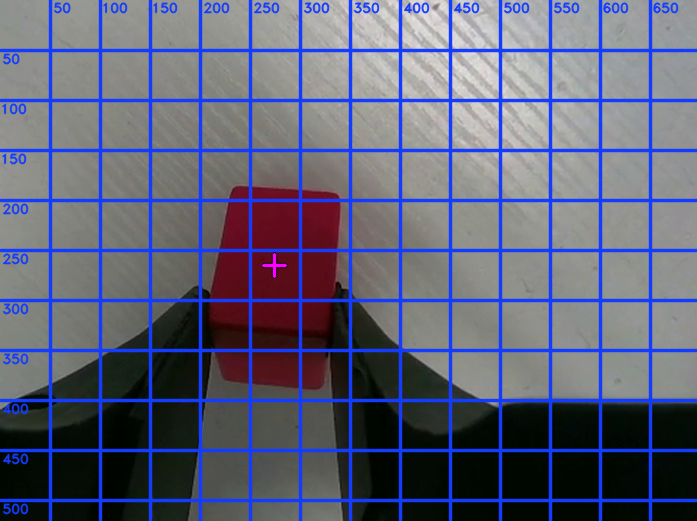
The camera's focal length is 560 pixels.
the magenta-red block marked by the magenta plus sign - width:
2.9 centimeters
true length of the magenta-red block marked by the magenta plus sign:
5.6 centimeters
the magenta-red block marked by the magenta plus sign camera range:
14.0 centimeters
